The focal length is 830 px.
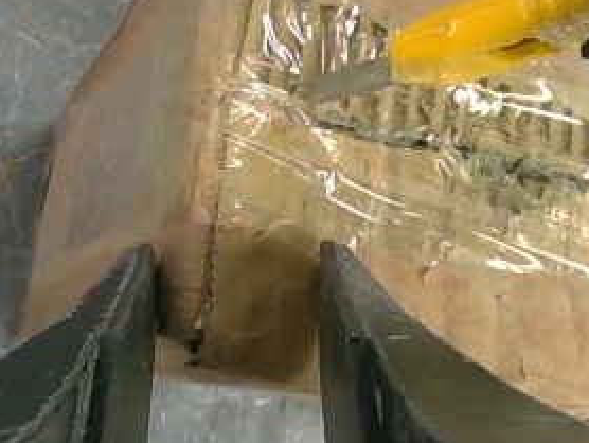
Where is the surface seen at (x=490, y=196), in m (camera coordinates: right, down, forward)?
(0.039, -0.005, 0.168)

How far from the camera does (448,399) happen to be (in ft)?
0.280

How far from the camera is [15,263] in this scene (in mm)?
338

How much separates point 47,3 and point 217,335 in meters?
0.269

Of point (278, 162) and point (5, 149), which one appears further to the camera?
point (5, 149)

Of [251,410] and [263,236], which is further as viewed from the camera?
[251,410]

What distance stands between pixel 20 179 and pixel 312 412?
0.541 feet

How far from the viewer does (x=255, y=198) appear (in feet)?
0.480

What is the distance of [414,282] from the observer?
6.17 inches

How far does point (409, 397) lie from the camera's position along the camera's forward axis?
0.277 ft

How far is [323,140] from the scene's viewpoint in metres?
0.155

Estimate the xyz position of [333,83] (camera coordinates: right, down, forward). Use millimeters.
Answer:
(7, -26, 156)

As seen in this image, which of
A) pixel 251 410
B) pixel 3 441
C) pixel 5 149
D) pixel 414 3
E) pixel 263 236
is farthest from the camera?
pixel 251 410

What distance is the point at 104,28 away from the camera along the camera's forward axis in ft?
1.214

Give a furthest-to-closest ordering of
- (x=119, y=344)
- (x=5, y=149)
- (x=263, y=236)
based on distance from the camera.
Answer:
(x=5, y=149) → (x=263, y=236) → (x=119, y=344)

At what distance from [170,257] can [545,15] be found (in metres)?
0.071

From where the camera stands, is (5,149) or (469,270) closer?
(469,270)

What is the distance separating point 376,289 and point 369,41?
0.201 feet

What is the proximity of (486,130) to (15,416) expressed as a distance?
11.9cm

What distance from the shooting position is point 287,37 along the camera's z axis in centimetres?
15.6

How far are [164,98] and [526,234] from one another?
0.078 metres

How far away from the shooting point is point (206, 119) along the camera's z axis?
14.6 cm

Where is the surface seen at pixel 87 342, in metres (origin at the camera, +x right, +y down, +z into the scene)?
(-0.025, 0.014, 0.100)
